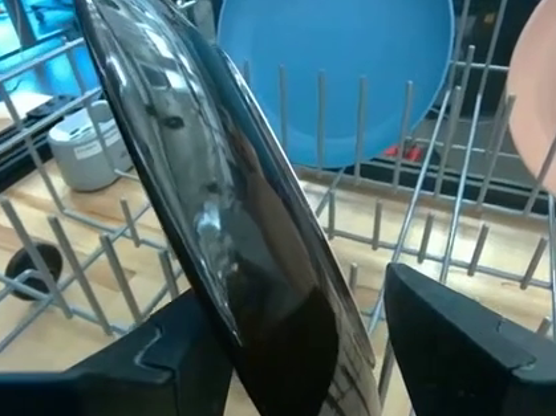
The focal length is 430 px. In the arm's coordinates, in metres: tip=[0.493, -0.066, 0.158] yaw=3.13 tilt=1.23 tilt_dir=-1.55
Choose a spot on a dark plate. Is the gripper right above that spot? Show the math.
Dark plate: at (222, 225)
Going straight down, the gripper lands at: (327, 283)
Error right in the picture ≈ -0.019 m
Error up in the picture ≈ -0.015 m (measured parallel to the ground, though from here the point appears above the landing spot)
Picture right, in the arm's axes = (cos(yaw), sin(yaw)) = (cos(3.13), sin(3.13)) = (-1.000, 0.012)
Picture up, in the arm's axes = (-sin(yaw), cos(yaw)) = (-0.012, -1.000)
Move = error right · picture right + error up · picture up = -0.019 · (-1.000, 0.012) + (-0.015) · (-0.012, -1.000) = (0.019, 0.015) m
Target = tip + move = (0.493, -0.066) + (0.019, 0.015) = (0.512, -0.051) m
Distance to move = √(0.019² + 0.015²) = 0.024 m
Lined up (within 0.02 m)? 0.024 ≥ 0.02, so no
